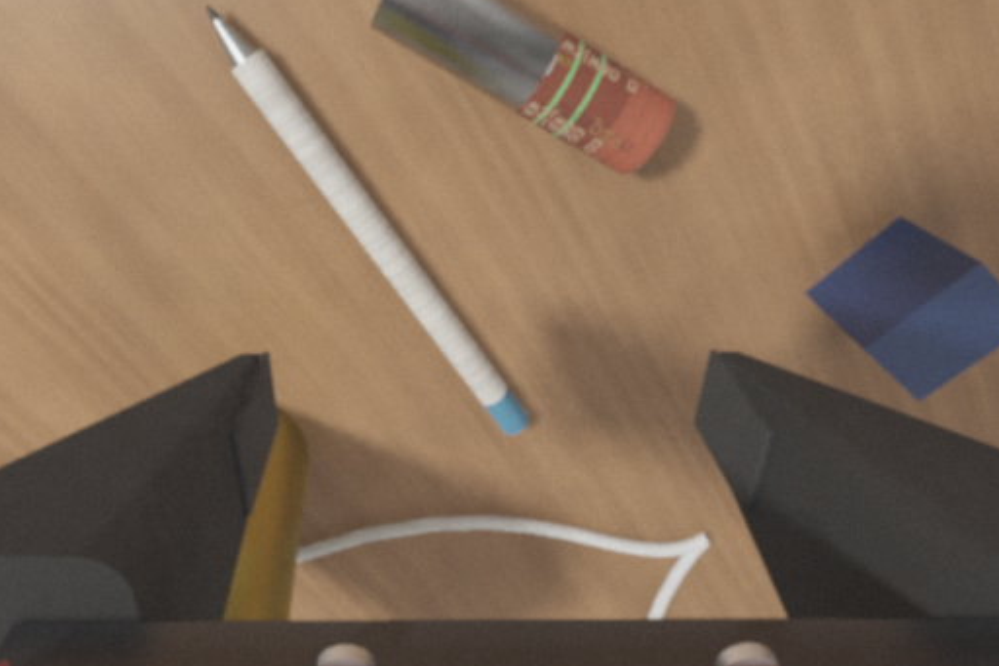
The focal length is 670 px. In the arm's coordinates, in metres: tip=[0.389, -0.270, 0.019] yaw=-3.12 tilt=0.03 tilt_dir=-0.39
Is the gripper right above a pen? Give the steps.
Pen: pixel (365, 221)
Spot straight below the gripper: (470, 217)
Gap right in the picture ≈ -0.028 m
Gap up in the picture ≈ 0.003 m
Picture right, in the arm's axes = (cos(yaw), sin(yaw)) = (cos(-3.12), sin(-3.12)) = (-1.000, -0.022)
Picture up, in the arm's axes = (-sin(yaw), cos(yaw)) = (0.022, -1.000)
Move = gap right · picture right + gap up · picture up = -0.028 · (-1.000, -0.022) + 0.003 · (0.022, -1.000) = (0.028, -0.002) m
Goal = tip + move = (0.389, -0.270) + (0.028, -0.002) = (0.417, -0.272) m
Distance to move = √(0.028² + (-0.002)²) = 0.028 m
Lined up (within 0.02 m)? 0.028 ≥ 0.02, so no
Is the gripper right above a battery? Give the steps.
Battery: pixel (519, 59)
Spot straight below the gripper: (470, 217)
Gap right in the picture ≈ 0.009 m
Gap up in the picture ≈ 0.044 m
Picture right, in the arm's axes = (cos(yaw), sin(yaw)) = (cos(-3.12), sin(-3.12)) = (-1.000, -0.022)
Picture up, in the arm's axes = (-sin(yaw), cos(yaw)) = (0.022, -1.000)
Move = gap right · picture right + gap up · picture up = 0.009 · (-1.000, -0.022) + 0.044 · (0.022, -1.000) = (-0.008, -0.044) m
Goal = tip + move = (0.389, -0.270) + (-0.008, -0.044) = (0.381, -0.314) m
Distance to move = √((-0.008)² + (-0.044)²) = 0.045 m
Lined up (within 0.02 m)? 0.045 ≥ 0.02, so no
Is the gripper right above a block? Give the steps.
Block: pixel (919, 307)
Spot straight below the gripper: (470, 217)
Gap right in the picture ≈ 0.106 m
Gap up in the picture ≈ -0.011 m
Picture right, in the arm's axes = (cos(yaw), sin(yaw)) = (cos(-3.12), sin(-3.12)) = (-1.000, -0.022)
Picture up, in the arm's axes = (-sin(yaw), cos(yaw)) = (0.022, -1.000)
Move = gap right · picture right + gap up · picture up = 0.106 · (-1.000, -0.022) + (-0.011) · (0.022, -1.000) = (-0.106, 0.009) m
Goal = tip + move = (0.389, -0.270) + (-0.106, 0.009) = (0.283, -0.261) m
Distance to move = √((-0.106)² + 0.009²) = 0.106 m
Lined up (within 0.02 m)? 0.106 ≥ 0.02, so no
